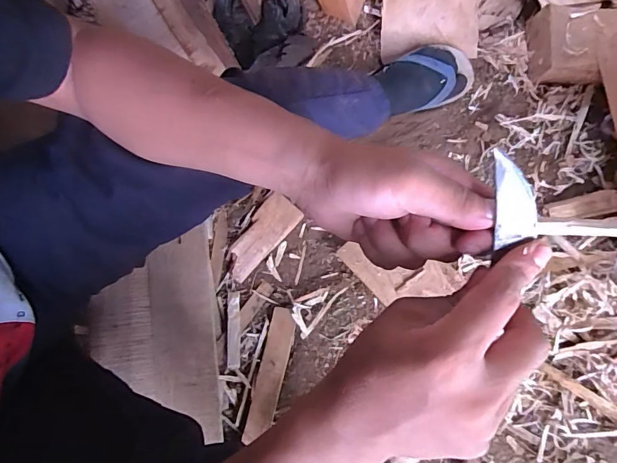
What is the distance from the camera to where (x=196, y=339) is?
1.901 ft

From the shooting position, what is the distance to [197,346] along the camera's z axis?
577mm

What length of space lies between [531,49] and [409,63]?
0.759 ft

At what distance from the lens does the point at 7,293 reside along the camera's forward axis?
1.239 feet

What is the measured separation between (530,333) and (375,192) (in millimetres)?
109

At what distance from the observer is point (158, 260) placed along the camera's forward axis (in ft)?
1.953

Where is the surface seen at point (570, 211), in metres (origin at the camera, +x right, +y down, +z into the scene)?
(0.442, -0.035, 0.694)

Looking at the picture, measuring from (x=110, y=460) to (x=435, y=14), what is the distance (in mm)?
801

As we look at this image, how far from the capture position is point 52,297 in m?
0.456

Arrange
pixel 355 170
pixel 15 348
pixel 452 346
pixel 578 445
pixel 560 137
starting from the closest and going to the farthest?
pixel 452 346, pixel 355 170, pixel 15 348, pixel 578 445, pixel 560 137

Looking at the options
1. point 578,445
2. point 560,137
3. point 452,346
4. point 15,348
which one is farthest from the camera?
point 560,137

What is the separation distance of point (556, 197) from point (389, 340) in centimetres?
63.4

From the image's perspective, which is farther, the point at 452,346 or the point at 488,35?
the point at 488,35

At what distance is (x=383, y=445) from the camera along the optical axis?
0.723 feet

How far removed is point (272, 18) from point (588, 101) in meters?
0.573

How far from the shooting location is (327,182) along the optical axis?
0.772ft

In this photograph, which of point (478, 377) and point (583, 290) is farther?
point (583, 290)

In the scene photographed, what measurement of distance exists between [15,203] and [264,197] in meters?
0.398

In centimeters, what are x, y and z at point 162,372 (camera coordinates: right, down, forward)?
(-20.1, 19.5, 56.8)

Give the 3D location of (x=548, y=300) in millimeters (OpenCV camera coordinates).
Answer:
(388, 112, 667)

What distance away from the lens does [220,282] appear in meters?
0.706

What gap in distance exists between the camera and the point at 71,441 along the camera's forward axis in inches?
15.12

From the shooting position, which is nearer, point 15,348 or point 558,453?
point 15,348
